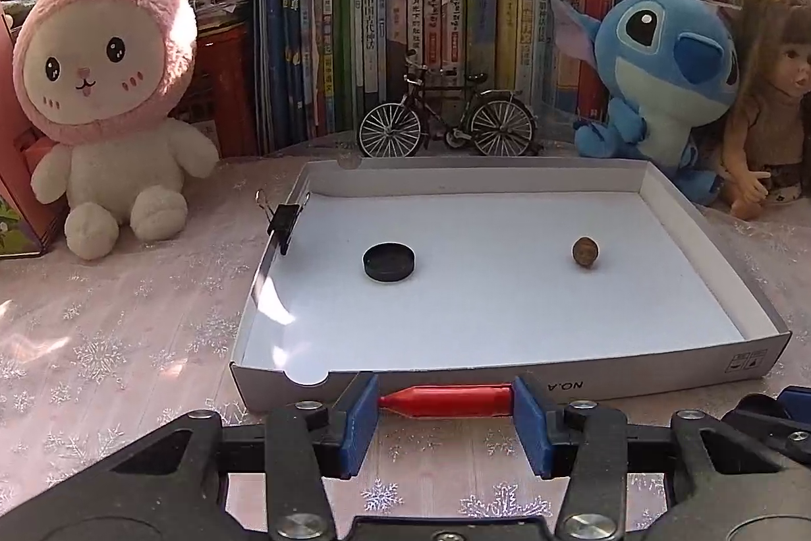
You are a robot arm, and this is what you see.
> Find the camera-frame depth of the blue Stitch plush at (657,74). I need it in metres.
0.368 metres
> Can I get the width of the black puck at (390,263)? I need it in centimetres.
3.3 centimetres
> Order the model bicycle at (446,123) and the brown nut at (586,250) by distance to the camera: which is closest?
the brown nut
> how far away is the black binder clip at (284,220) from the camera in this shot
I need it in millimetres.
310 millimetres
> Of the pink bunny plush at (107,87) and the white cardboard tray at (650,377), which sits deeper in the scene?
the pink bunny plush
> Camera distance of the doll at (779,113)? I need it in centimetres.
40.2 centimetres
